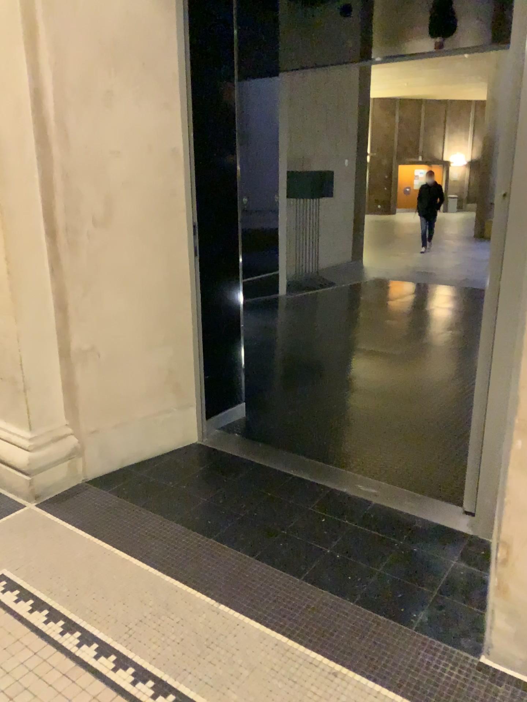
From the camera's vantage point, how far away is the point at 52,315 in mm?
2426

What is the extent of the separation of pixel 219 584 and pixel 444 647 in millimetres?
735

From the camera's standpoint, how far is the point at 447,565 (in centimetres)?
206

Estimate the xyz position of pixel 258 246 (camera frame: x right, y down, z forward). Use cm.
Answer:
(-2, -53, 322)

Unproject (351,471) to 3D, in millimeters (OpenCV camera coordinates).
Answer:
(418, 604, 2734)

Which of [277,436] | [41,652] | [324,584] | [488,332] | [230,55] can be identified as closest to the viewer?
[41,652]

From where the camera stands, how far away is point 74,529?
2.27 metres

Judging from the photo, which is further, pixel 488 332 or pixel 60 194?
pixel 60 194

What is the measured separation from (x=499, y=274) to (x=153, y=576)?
1.60 metres

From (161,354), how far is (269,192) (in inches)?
41.5

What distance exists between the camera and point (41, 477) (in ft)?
8.29

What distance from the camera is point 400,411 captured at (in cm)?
348

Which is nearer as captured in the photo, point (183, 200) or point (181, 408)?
point (183, 200)

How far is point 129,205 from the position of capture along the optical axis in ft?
8.27

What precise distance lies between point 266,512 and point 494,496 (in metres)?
0.88

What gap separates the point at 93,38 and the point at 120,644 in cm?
216

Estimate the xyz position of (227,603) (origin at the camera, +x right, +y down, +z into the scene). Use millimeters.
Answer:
(-112, 841, 1880)

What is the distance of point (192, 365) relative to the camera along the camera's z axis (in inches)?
114

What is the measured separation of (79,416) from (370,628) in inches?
59.9

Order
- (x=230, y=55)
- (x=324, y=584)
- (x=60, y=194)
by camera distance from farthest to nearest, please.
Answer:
1. (x=230, y=55)
2. (x=60, y=194)
3. (x=324, y=584)

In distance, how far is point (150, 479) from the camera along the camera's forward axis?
266 cm

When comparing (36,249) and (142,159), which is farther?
(142,159)

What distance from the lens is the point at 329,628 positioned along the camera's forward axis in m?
1.77
